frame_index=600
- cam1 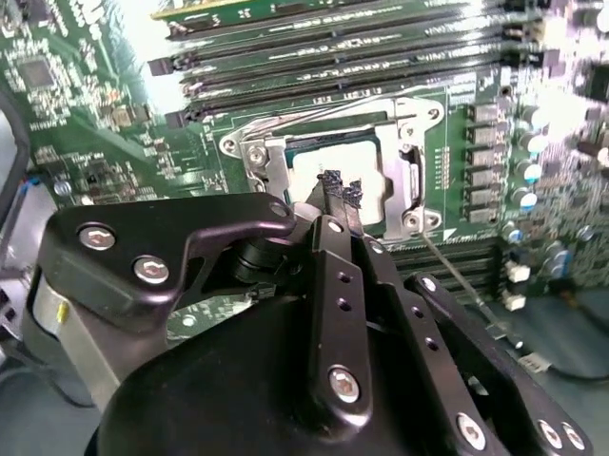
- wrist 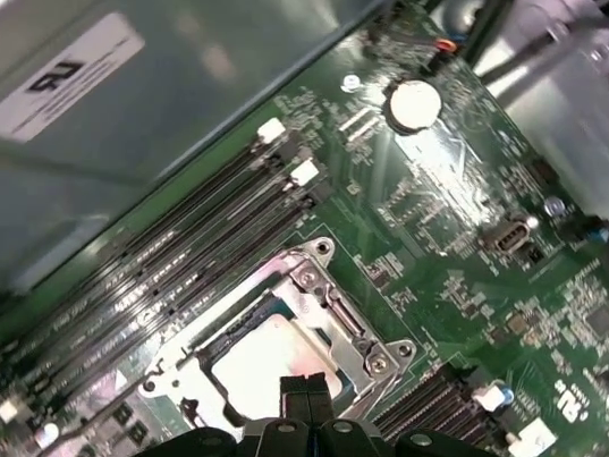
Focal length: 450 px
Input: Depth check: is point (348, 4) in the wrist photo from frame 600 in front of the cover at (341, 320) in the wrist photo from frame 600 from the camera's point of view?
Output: yes
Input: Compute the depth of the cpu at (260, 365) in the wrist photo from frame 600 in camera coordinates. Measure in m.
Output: 0.183 m
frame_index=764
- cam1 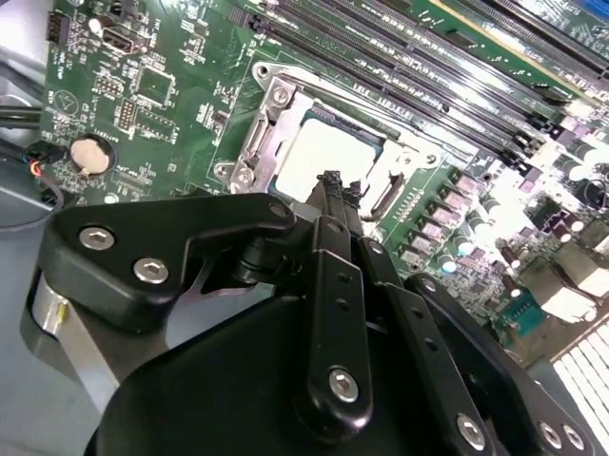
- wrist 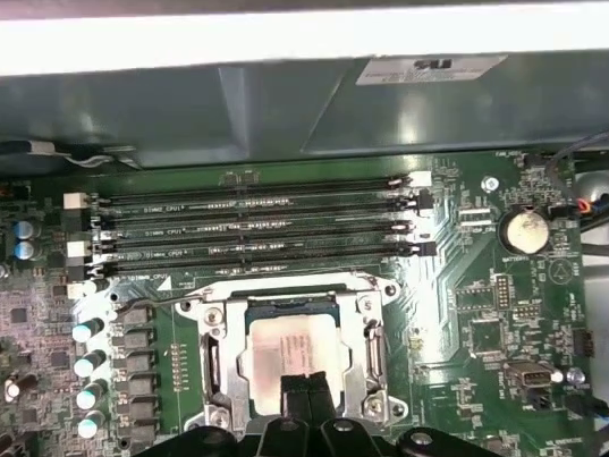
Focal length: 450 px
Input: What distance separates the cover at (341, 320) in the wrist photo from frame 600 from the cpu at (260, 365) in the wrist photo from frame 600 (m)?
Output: 0.037 m
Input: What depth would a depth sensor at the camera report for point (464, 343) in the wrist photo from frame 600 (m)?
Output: 0.196 m
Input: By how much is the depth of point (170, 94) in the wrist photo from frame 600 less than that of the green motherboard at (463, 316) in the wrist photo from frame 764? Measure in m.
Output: 0.102 m
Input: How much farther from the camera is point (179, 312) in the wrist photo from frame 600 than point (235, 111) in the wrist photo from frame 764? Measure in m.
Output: 0.055 m
